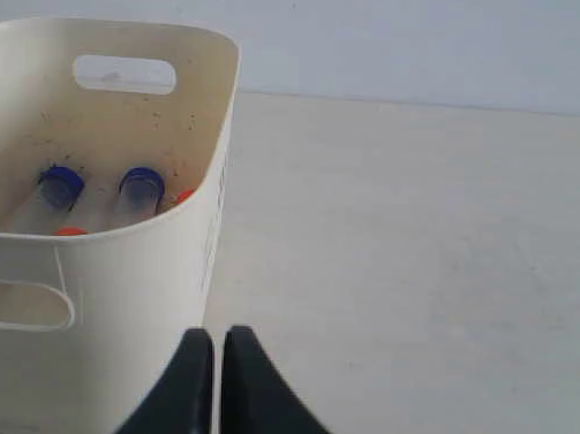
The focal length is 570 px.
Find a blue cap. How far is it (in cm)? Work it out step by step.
Pixel: (65, 174)
Edges: (46, 171), (82, 188)
Apparent size = sqrt((82 - 46)^2 + (188 - 171)^2) = 40 px
Real size ≈ 3.1 cm
Distance = focal length * real size / apparent size = 570 * 3.1 / 40 = 44.2 cm
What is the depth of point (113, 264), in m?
0.212
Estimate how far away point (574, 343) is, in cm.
35.2
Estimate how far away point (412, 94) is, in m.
0.637
